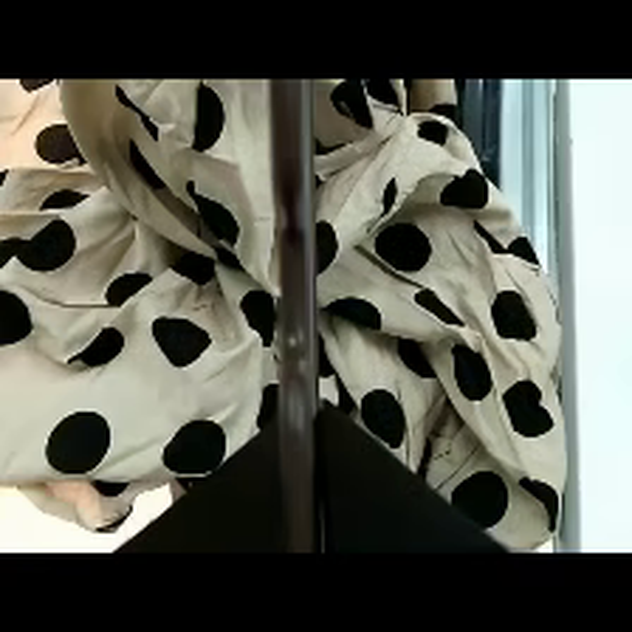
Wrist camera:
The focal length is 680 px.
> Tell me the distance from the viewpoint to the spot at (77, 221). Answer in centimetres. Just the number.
31.3
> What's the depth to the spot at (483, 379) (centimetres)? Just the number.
29.9
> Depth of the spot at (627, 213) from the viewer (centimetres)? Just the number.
39.6
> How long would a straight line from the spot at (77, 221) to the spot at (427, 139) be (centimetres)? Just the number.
16.4
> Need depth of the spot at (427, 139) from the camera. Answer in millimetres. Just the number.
306
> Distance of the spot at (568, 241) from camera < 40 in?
yep
